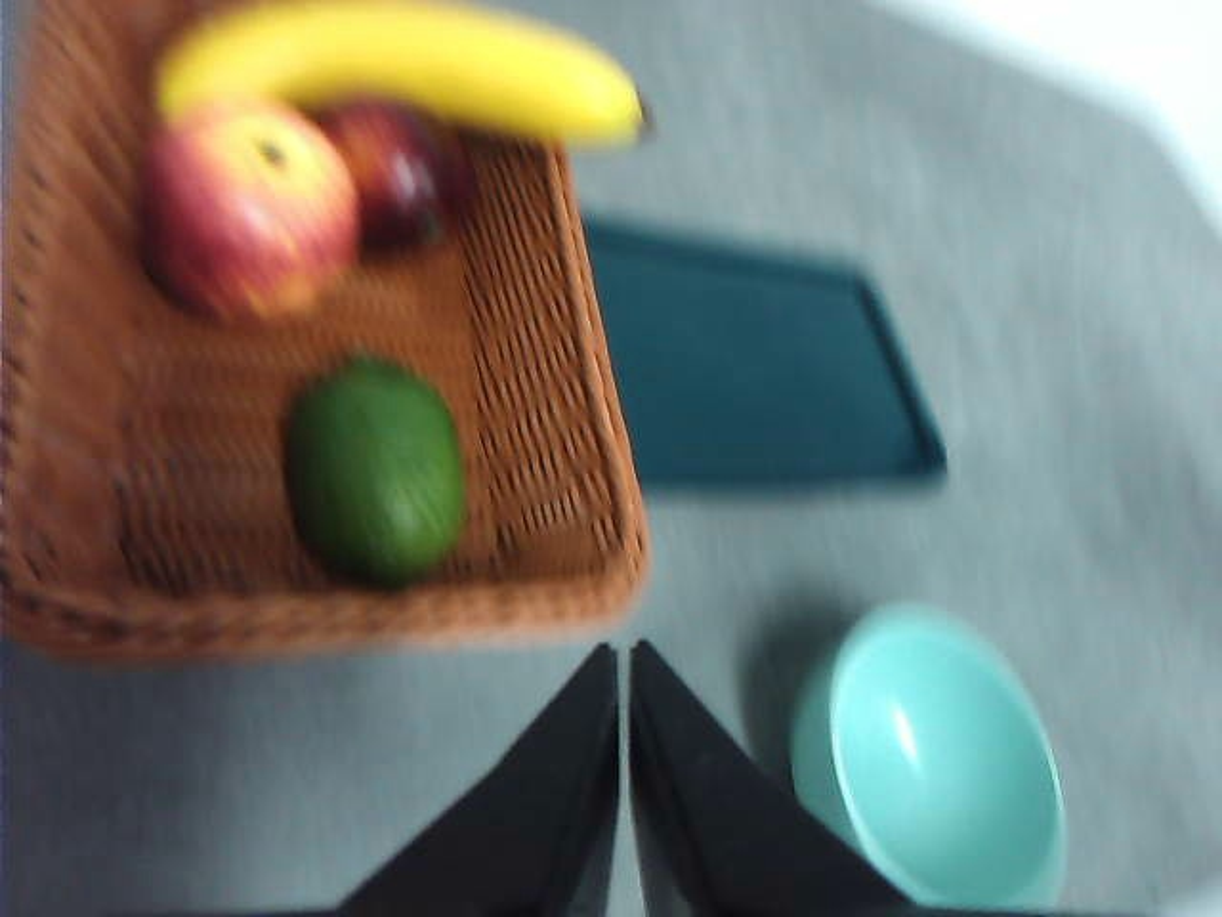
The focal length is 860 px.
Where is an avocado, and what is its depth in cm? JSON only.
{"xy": [377, 470], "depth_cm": 27.3}
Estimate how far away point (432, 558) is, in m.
0.280
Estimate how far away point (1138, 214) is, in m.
0.882
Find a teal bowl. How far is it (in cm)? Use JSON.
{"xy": [930, 751], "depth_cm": 39.9}
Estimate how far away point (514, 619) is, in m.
0.269
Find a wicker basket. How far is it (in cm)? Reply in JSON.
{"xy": [556, 344], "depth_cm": 35.0}
